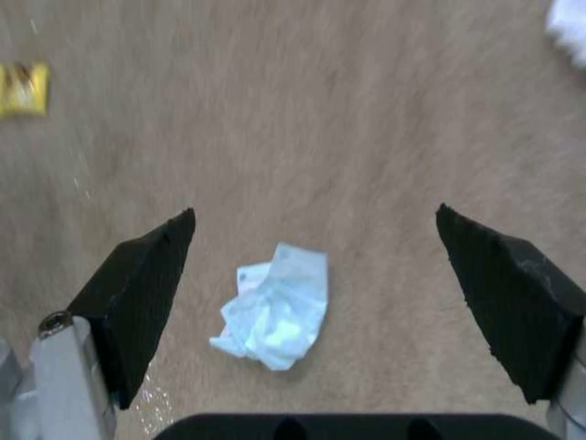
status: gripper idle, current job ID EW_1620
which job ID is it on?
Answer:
EW_1620
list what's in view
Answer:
A crumpled light blue sheet, a small yellow wrapper, part of a white object and the gripper's fingers, over a brown surface.
What's the range from the camera to the spot at (486, 185)?
Answer:
29.0 cm.
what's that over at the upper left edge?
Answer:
small shiny wrapper or packet
For this image, determine the depth of the point at pixel (278, 308).
Answer:
29.8 cm.
Range to the spot at (439, 98)?
Answer:
30.8 cm.
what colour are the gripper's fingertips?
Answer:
black
